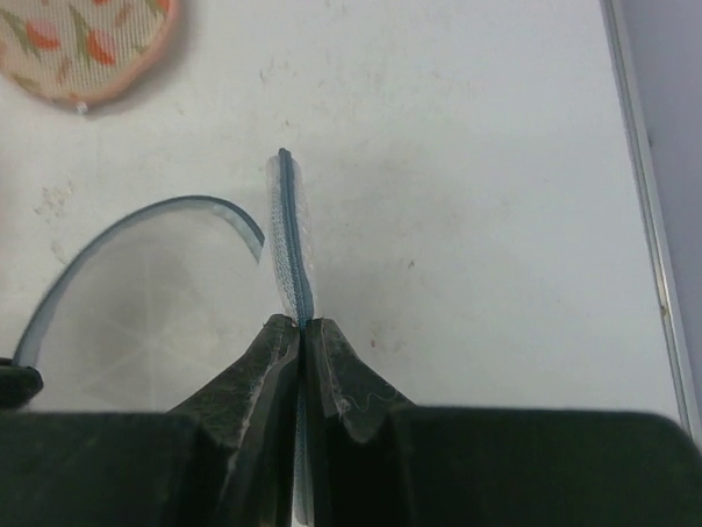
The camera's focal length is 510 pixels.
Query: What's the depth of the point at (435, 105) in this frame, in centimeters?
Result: 46.7
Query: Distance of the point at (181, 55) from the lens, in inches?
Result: 17.2
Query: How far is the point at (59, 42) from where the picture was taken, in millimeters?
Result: 373
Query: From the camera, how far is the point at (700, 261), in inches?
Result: 18.9
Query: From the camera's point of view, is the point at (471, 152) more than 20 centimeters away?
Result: yes
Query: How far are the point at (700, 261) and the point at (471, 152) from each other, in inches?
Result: 9.1
